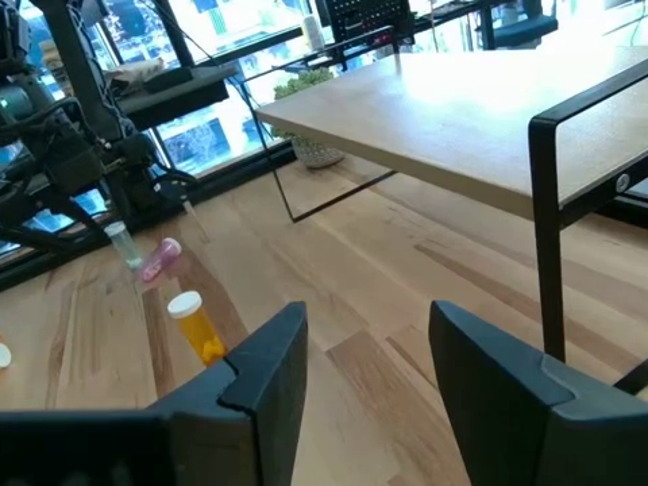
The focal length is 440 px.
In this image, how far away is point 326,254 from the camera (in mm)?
467

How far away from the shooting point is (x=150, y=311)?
477 millimetres

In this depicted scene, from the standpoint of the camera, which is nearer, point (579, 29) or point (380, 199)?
point (380, 199)

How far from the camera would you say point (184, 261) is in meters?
0.558

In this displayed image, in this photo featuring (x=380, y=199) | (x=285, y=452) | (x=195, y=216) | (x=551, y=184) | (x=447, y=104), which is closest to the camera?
(x=285, y=452)

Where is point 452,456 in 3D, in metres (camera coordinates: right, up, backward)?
(0.072, -0.120, -0.242)

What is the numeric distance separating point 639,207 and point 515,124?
0.217 meters

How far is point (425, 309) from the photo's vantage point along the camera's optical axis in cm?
35.0

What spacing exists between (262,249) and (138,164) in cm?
27.8

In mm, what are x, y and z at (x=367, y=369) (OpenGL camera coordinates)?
(32, -91, -315)

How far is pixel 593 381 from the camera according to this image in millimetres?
65

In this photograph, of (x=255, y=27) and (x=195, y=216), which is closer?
(x=195, y=216)

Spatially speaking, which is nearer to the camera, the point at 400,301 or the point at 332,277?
the point at 400,301

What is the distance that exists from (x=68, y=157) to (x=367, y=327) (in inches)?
15.70

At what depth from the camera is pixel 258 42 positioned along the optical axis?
345.9 cm

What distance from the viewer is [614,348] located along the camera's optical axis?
0.878 feet

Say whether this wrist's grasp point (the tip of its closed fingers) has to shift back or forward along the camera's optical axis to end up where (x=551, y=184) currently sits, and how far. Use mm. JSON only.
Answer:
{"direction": "forward", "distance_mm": 46}

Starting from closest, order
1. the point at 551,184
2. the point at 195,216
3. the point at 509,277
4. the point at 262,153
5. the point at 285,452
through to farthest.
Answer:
the point at 285,452, the point at 551,184, the point at 509,277, the point at 195,216, the point at 262,153

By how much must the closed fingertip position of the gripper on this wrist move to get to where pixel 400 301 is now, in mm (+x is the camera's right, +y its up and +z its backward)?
(51, -31, -258)

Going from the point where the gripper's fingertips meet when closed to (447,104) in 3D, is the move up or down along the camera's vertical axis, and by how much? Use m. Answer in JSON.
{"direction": "up", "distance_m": 0.114}

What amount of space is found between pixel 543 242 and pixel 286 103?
0.356 meters

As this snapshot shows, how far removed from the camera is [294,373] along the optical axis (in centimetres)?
8.3

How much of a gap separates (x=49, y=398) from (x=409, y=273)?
34.5cm

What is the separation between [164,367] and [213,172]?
1.548 feet

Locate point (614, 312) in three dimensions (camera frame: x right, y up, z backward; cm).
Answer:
(19.9, -4.7, -29.2)

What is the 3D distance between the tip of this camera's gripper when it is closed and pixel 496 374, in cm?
4.0

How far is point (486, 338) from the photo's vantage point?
8.2 centimetres
